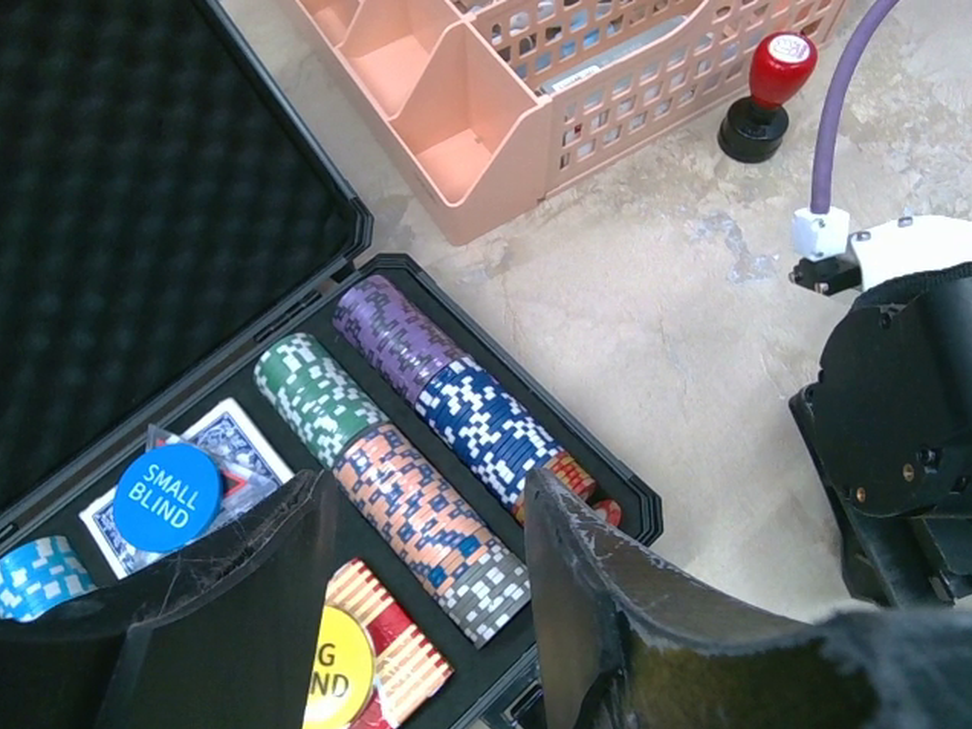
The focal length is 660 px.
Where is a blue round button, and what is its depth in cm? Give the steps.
Pixel: (167, 495)
Edges: (113, 498), (219, 498)
Span in the image = 219 - 113 = 106 px
Real span ≈ 5.0 cm
Distance = focal length * real span / span in the image = 660 * 5.0 / 106 = 31.1 cm
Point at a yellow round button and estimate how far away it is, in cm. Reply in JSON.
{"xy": [346, 660], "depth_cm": 26.3}
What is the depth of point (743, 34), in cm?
40.6
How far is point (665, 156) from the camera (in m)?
0.447
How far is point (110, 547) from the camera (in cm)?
30.4
